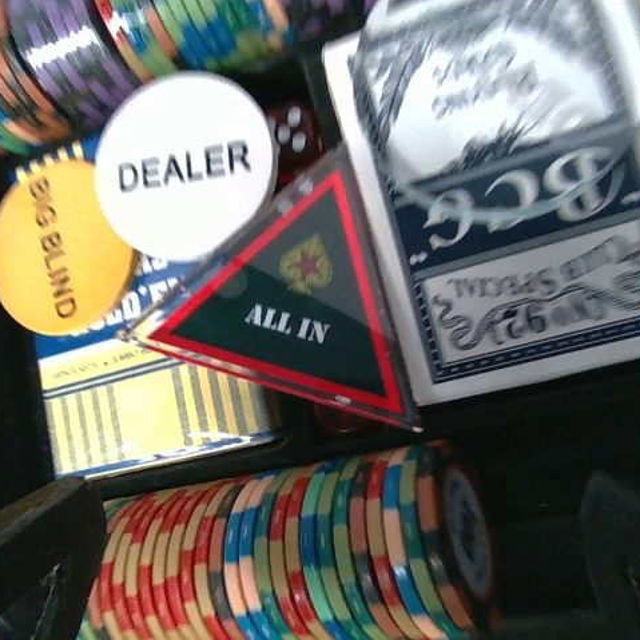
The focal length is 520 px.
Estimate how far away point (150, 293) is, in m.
0.13
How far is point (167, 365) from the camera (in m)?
0.13
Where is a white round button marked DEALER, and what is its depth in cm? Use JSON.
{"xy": [185, 159], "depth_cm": 12.8}
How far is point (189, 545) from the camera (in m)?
0.11
